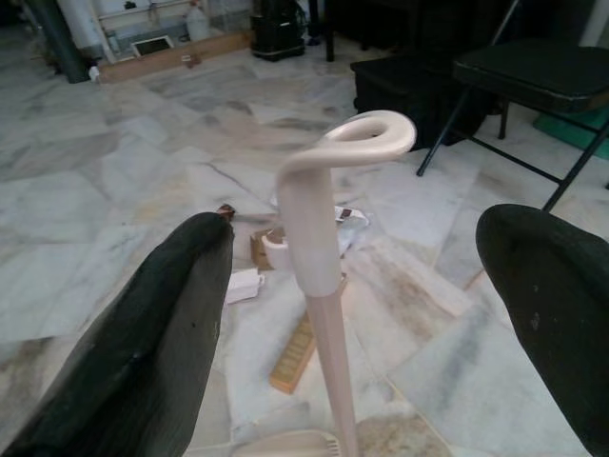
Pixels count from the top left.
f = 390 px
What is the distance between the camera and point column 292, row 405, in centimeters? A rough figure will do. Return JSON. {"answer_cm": 78}
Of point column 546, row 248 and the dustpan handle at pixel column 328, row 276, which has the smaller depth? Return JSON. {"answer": "point column 546, row 248"}
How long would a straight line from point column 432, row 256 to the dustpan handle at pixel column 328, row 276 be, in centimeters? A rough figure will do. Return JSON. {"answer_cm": 94}
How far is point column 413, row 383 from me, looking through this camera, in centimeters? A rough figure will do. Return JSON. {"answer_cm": 79}
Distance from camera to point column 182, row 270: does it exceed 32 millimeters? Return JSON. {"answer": true}
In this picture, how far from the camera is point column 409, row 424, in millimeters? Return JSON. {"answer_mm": 732}
